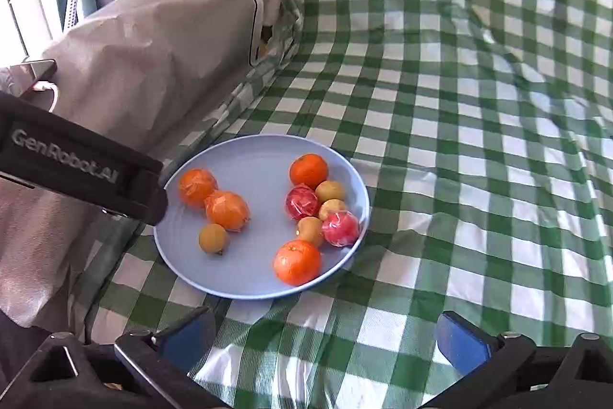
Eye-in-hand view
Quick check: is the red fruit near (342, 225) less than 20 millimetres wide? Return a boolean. false
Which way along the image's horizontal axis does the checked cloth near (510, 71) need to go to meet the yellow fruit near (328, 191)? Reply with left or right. left
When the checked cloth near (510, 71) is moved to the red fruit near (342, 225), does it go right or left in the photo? left
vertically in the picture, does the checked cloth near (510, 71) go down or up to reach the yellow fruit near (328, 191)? down
